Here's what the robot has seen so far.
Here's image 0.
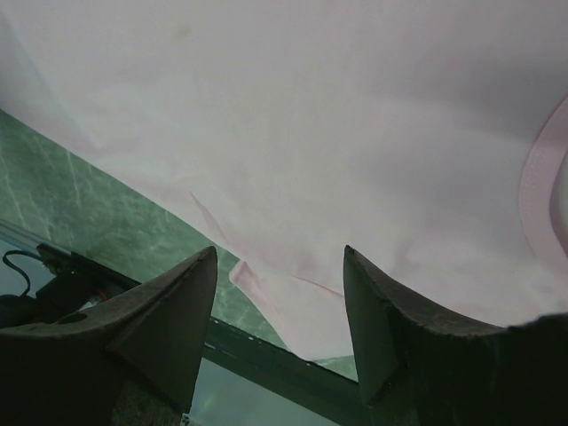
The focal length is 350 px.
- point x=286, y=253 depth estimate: 0.312 metres.
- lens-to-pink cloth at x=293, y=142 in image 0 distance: 0.240 metres.
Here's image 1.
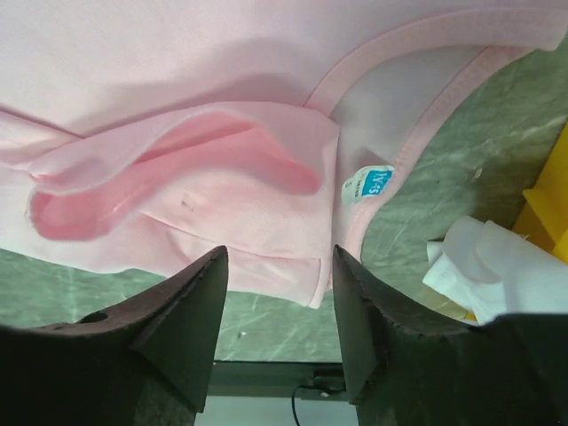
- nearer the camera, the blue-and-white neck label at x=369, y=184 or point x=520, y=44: Point x=520, y=44.
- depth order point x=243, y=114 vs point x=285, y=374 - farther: Point x=285, y=374.
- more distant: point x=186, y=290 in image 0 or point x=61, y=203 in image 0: Point x=61, y=203 in image 0.
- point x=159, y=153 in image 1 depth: 0.178 metres.
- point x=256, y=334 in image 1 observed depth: 0.355 metres.
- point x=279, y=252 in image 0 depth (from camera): 0.316 metres.
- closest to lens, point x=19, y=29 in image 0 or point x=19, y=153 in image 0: Point x=19, y=29 in image 0.
